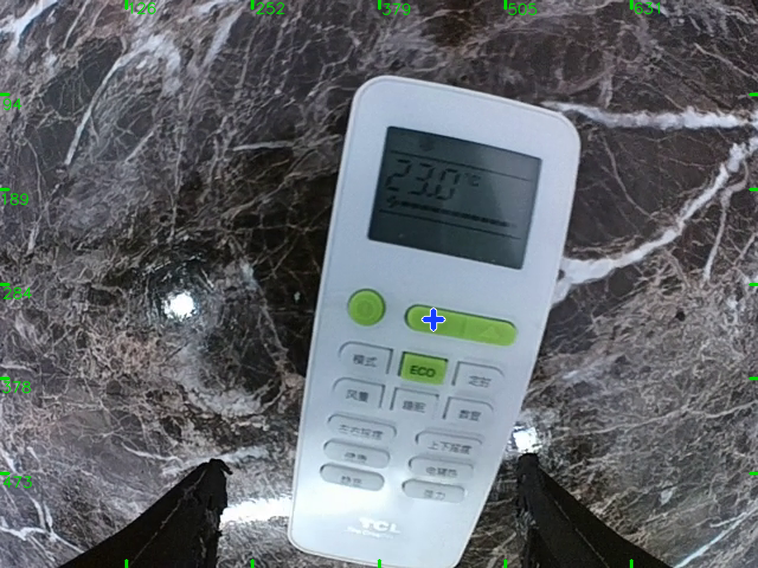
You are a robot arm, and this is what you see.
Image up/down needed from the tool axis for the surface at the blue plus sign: up
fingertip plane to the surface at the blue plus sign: 18 mm
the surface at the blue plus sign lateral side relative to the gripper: right
